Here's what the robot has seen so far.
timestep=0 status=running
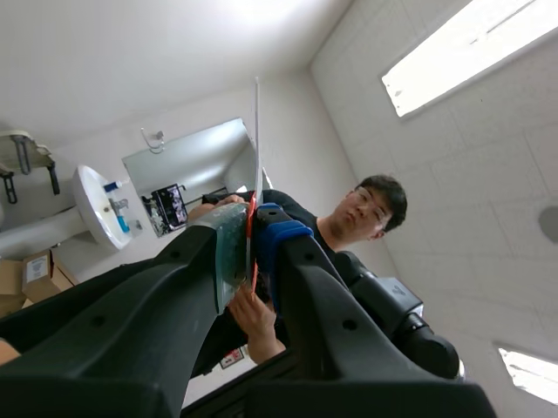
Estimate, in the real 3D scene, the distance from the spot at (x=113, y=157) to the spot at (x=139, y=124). Around 27 cm.
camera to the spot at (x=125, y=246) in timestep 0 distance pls Around 218 cm.
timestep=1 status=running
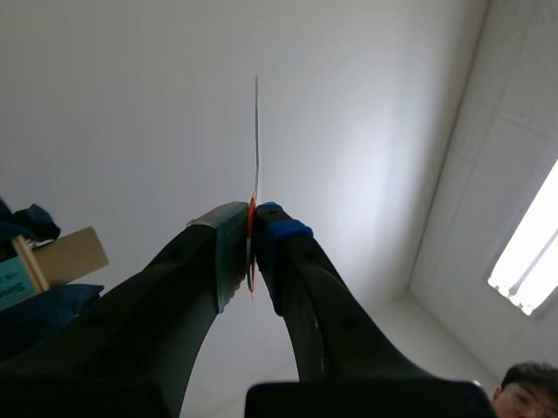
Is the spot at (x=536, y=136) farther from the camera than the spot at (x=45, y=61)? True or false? True.
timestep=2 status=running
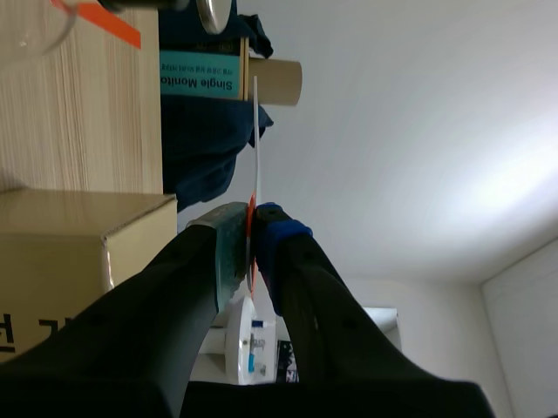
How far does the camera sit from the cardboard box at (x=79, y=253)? Around 15 cm.
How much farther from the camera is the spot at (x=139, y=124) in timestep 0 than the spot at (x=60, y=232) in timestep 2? 208 cm.
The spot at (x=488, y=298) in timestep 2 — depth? Around 230 cm.
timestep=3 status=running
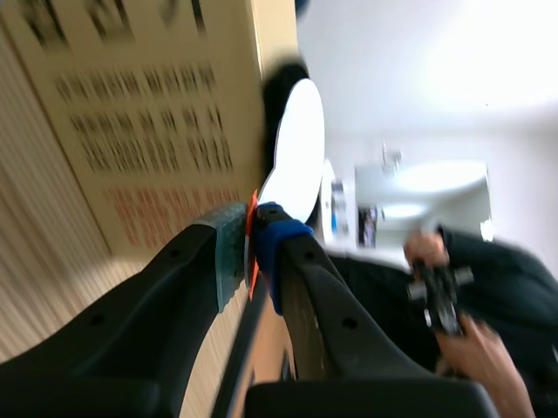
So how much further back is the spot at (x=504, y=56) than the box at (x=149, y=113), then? Around 130 cm.
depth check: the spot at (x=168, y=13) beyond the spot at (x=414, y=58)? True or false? False.
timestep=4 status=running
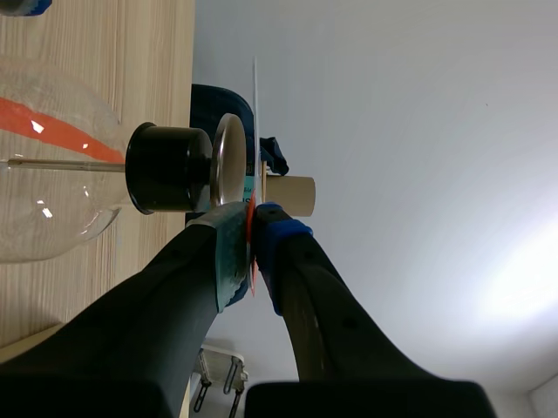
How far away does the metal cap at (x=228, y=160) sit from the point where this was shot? Around 13 cm.
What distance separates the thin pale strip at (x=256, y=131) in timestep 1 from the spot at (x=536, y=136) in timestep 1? Around 110 cm.
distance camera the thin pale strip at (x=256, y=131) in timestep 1 Around 115 cm.
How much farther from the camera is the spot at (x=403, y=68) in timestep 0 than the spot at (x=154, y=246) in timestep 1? 54 cm.
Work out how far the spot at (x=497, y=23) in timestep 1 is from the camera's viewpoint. Around 128 cm.
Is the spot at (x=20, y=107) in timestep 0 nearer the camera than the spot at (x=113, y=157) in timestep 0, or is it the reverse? The spot at (x=20, y=107) in timestep 0.
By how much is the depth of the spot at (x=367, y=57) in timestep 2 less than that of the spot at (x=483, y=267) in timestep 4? 36 cm.
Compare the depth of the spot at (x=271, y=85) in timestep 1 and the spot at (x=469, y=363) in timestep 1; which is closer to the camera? The spot at (x=271, y=85) in timestep 1.
